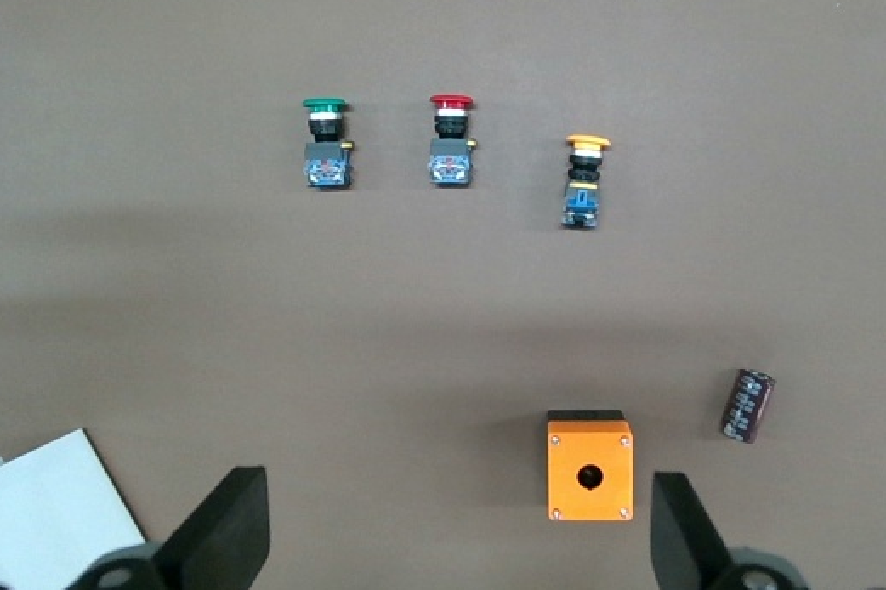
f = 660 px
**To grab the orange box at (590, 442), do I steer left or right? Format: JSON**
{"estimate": "right"}

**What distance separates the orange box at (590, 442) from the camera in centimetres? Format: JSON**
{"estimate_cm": 56.2}

